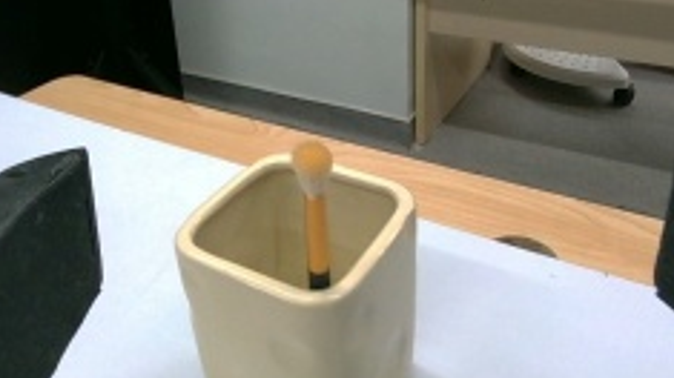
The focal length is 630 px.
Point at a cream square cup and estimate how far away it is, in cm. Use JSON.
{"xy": [299, 325], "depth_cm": 21.5}
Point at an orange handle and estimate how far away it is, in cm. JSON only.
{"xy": [316, 219], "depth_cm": 19.7}
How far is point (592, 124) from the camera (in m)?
1.716
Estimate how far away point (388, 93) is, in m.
1.627
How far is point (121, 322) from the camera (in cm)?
35.2
